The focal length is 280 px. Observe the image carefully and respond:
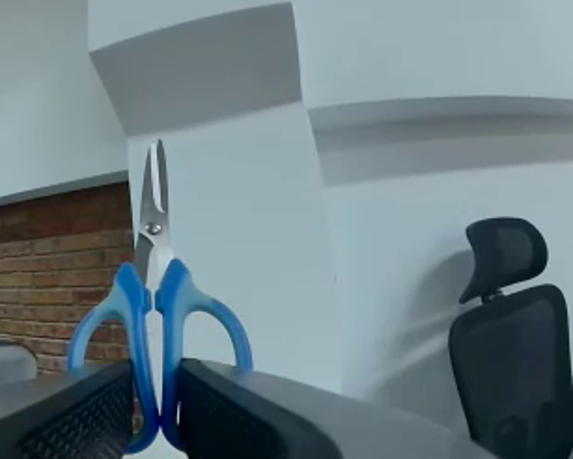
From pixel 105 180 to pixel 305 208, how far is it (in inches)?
20.49

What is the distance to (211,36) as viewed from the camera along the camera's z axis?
18.45 inches

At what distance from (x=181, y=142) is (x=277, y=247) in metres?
0.303

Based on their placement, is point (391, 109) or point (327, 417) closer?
point (327, 417)

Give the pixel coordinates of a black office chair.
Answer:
[517, 359]

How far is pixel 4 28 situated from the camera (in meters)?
0.568

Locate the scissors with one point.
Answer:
(159, 306)

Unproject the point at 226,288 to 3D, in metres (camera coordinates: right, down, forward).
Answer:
(-0.115, 0.120, 0.564)

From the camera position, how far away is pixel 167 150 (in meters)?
0.568

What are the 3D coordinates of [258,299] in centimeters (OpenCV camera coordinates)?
(-5.1, 14.0, 56.9)

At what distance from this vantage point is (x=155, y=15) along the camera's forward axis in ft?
1.410

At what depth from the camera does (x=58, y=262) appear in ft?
2.262

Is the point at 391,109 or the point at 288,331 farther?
the point at 391,109

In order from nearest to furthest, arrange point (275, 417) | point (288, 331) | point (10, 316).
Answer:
point (275, 417)
point (288, 331)
point (10, 316)

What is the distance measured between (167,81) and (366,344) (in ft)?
2.641

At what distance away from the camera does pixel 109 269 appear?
714 millimetres

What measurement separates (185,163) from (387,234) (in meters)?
0.553

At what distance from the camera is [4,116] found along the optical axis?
554 mm

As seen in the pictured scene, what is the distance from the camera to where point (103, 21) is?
41.7 centimetres
